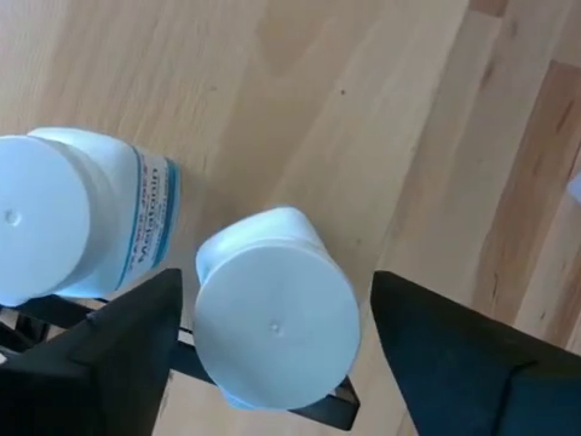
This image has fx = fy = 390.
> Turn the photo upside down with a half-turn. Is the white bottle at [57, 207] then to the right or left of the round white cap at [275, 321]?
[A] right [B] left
[A]
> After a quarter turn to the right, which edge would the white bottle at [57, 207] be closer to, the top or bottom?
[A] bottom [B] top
[B]
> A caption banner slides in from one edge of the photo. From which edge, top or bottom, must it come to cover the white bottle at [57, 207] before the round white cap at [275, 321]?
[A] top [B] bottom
[A]
